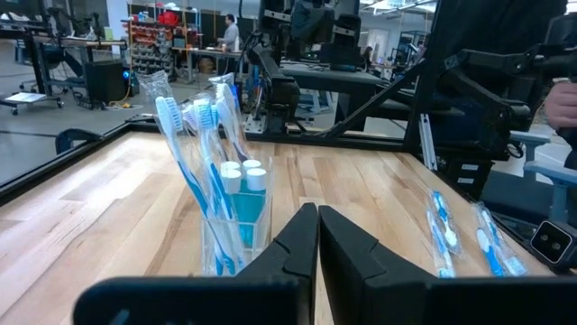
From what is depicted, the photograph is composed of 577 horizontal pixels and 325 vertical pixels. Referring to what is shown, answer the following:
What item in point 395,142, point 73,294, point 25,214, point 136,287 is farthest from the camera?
point 395,142

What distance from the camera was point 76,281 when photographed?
0.279 m

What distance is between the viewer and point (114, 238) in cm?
34.0

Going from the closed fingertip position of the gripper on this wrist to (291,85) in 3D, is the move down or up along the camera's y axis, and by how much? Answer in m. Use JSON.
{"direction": "up", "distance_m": 0.210}

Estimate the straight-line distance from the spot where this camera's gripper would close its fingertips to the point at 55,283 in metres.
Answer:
0.300

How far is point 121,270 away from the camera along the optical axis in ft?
0.972

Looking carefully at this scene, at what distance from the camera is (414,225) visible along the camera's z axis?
1.426 feet

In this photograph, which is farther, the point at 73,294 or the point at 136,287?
the point at 73,294

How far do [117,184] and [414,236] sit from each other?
453mm

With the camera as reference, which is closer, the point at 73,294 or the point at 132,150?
the point at 73,294

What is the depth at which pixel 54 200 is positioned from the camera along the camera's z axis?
1.299ft

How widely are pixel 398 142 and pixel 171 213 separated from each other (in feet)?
2.013

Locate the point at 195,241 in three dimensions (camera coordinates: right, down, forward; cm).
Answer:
(-11.6, 9.1, 35.1)

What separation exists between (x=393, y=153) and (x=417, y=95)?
15.6 centimetres

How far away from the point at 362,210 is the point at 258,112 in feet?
1.254

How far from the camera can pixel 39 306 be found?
25.1 centimetres

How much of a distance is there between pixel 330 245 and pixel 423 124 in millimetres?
738

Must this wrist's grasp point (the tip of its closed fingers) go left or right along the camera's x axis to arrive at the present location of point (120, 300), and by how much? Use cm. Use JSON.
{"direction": "left", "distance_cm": 3.1}

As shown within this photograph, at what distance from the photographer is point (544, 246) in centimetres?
38.5

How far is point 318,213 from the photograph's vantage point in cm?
9.8

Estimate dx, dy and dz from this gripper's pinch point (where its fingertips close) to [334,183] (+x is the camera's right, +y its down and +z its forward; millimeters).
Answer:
(71, 13, 432)

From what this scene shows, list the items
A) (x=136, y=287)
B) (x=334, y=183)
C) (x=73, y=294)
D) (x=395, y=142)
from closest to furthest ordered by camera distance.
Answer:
(x=136, y=287) → (x=73, y=294) → (x=334, y=183) → (x=395, y=142)

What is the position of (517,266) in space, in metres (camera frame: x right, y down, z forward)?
(0.281, 0.124, 0.357)

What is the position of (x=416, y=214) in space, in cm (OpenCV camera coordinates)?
(20.1, 7.7, 46.5)

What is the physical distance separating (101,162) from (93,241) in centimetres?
24.2

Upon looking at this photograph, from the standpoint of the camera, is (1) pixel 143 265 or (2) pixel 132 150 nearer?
(1) pixel 143 265

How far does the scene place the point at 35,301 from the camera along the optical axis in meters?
0.255
